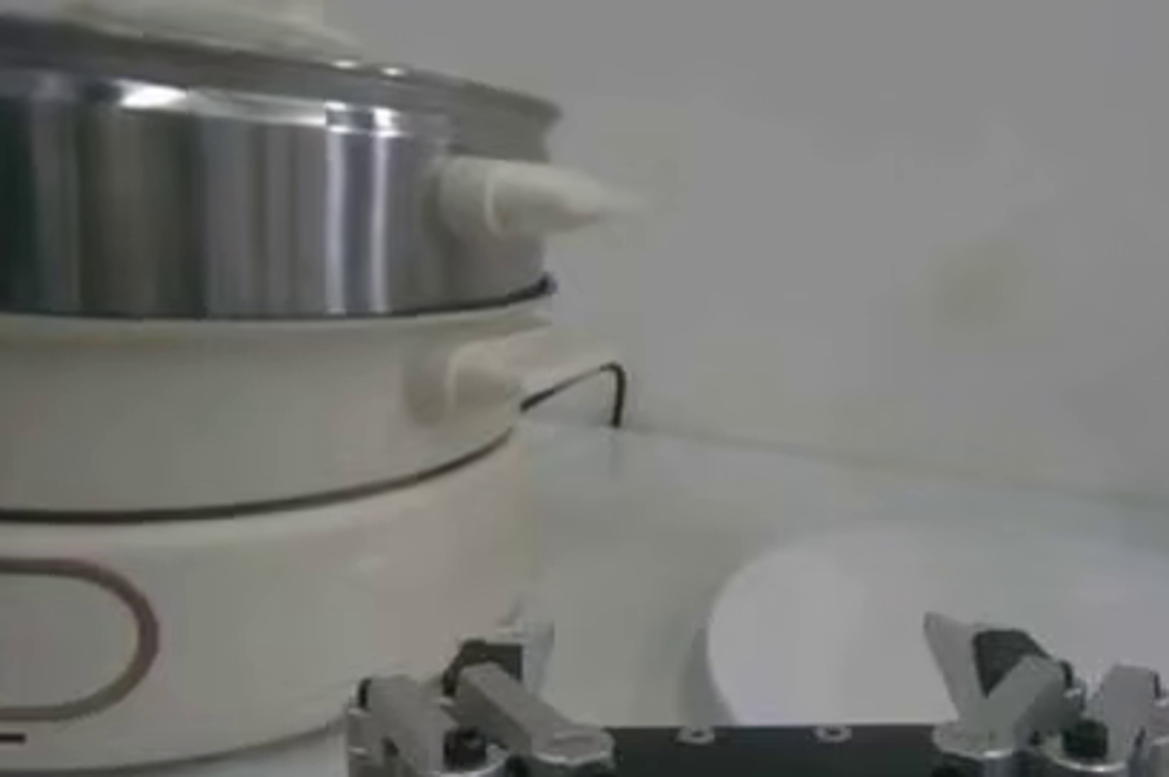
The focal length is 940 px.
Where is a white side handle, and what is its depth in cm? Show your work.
Location: (504, 198)
Endpoints: (536, 238), (540, 164)
Apparent size = √((540 - 536)² + (238 - 164)²) = 74 px
Physical size ≈ 2.4 cm
Distance from the camera = focal length × physical size / apparent size = 940 × 2.4 / 74 = 30.5 cm
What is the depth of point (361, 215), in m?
0.275
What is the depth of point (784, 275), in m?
0.652
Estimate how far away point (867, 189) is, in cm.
63.3
